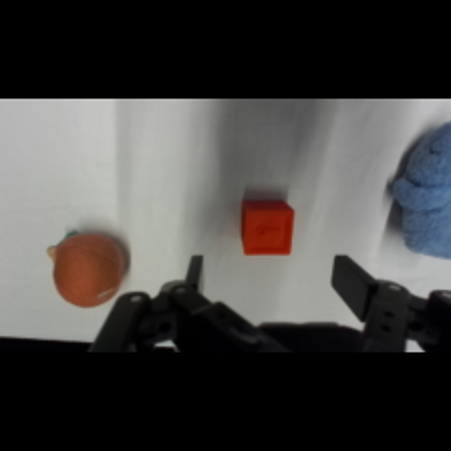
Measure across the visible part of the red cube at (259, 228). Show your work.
Physical span: about 5.9 cm
Opposite edges: (242, 228), (292, 228)
Span in pixels = 292 - 242 = 50 px
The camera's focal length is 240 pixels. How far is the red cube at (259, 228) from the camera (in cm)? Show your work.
Distance = focal length * physical span / span in pixels = 240 * 5.9 / 50 = 28.3 cm
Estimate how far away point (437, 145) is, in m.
0.261
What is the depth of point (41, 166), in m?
0.312
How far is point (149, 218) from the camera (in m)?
0.336
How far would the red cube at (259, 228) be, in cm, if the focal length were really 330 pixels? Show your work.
Distance = focal length * physical span / span in pixels = 330 * 5.9 / 50 = 38.9 cm
